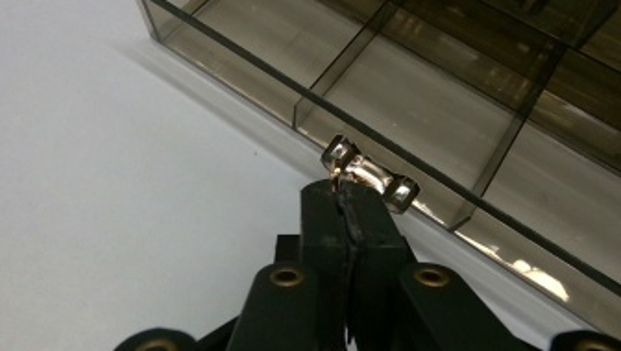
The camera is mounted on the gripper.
Is the spot at 220,274 out past 8 cm from the camera? -> yep
Using depth, how far is the spot at 287,154 from the spot at 601,226? -> 12.5 cm
How far is the small shiny metal clip at 370,172 to the spot at 594,95? -> 11.7 cm
